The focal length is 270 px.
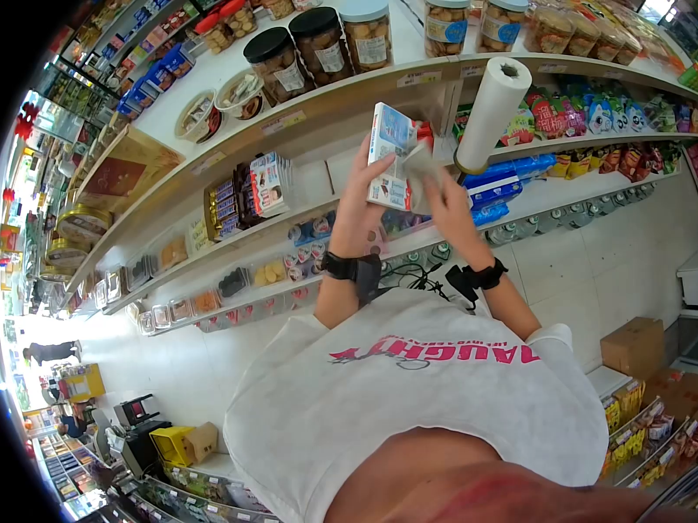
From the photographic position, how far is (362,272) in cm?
38.8

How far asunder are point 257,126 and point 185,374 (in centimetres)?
255.4

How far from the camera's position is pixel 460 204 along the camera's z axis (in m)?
0.377

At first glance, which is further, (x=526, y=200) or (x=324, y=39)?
(x=526, y=200)

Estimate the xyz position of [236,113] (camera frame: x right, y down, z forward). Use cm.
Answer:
(-27.2, -33.6, 51.1)

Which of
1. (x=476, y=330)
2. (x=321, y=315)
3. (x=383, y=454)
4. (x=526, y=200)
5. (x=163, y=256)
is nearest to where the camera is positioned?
(x=383, y=454)

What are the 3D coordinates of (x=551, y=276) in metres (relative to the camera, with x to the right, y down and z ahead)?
(1.277, 0.094, 1.350)

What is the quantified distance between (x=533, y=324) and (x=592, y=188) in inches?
49.59

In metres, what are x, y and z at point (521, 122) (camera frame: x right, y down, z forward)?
(0.517, -0.448, 0.628)

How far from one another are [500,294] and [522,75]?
36.0cm

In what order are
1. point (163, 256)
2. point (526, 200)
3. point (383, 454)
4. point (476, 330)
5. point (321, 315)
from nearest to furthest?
point (383, 454), point (476, 330), point (321, 315), point (163, 256), point (526, 200)

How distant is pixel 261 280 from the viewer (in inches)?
47.92

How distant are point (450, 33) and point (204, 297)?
147.0 cm

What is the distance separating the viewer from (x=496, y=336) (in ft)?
1.060

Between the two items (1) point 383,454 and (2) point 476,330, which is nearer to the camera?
(1) point 383,454

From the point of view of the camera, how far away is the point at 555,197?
101.7cm

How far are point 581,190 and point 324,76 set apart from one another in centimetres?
136.0

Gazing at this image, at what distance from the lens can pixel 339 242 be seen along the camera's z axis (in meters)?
0.395

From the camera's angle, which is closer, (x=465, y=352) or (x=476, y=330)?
(x=465, y=352)

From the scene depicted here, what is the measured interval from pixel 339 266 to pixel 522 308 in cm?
31.4

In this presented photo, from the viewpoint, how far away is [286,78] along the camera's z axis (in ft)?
1.410

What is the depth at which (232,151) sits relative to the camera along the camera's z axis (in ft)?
1.847

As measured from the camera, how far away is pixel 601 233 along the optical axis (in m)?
1.182
